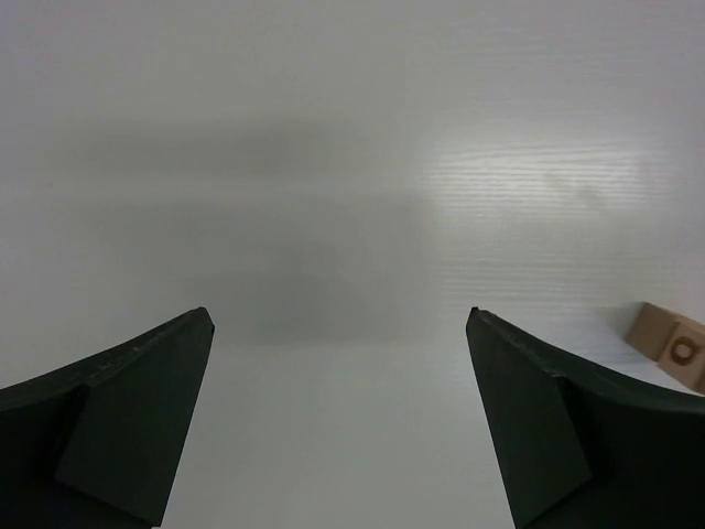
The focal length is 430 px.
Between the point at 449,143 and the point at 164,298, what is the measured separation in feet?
0.70

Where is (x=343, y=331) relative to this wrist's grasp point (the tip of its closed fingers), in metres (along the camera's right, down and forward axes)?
(-0.002, 0.026, 0.140)

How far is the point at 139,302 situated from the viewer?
294mm

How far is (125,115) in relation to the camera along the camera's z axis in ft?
0.88

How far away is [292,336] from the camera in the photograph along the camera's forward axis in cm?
29.2

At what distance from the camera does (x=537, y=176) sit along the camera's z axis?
261mm

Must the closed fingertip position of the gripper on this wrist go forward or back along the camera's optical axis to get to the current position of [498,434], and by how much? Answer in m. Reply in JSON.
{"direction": "back", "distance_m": 0.032}

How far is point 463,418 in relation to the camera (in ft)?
0.98

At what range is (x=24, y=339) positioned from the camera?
1.002ft

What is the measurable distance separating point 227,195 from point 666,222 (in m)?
0.27

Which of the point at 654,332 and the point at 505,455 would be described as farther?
the point at 654,332

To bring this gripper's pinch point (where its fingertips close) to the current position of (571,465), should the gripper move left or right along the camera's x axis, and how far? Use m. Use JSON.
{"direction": "right", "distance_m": 0.046}

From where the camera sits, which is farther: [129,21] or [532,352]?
[129,21]

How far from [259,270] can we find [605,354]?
0.769 ft

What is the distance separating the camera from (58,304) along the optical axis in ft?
0.98

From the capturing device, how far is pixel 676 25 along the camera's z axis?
0.787ft

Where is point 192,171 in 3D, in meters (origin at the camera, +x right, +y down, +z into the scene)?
(-0.105, -0.060, 0.274)

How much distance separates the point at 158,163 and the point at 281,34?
111mm

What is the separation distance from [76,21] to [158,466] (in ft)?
0.91

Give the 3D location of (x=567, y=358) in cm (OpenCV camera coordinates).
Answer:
(4.7, 2.1, 9.6)

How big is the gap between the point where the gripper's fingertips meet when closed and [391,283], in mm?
135

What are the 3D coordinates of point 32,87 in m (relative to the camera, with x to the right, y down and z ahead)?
(-0.204, -0.112, 0.269)

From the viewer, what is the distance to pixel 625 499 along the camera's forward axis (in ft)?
0.21

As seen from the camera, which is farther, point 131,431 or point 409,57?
point 409,57

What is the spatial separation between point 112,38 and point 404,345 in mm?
265

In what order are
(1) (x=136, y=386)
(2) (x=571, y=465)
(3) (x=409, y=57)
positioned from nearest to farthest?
(2) (x=571, y=465) → (1) (x=136, y=386) → (3) (x=409, y=57)

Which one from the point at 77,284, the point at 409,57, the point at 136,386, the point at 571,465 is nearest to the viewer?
the point at 571,465
